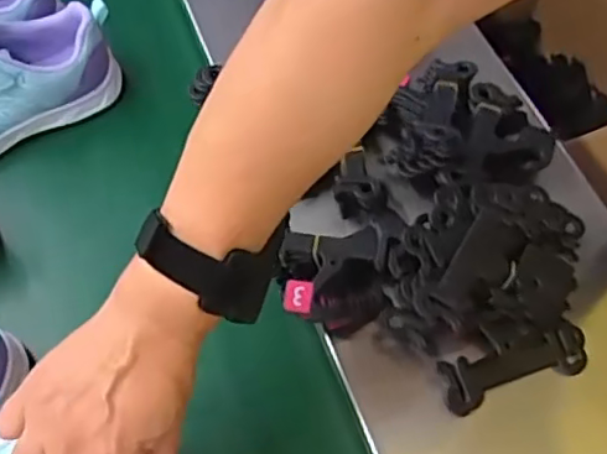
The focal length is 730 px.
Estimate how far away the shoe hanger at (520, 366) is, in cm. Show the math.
Edge pixels: (443, 392), (585, 343)
Actual size ≈ 10.1 cm
Size in pixels = √((585 - 443)² + (392 - 343)²) = 150 px
Distance from the camera = focal length · actual size / size in pixels = 730 · 10.1 / 150 = 49.2 cm
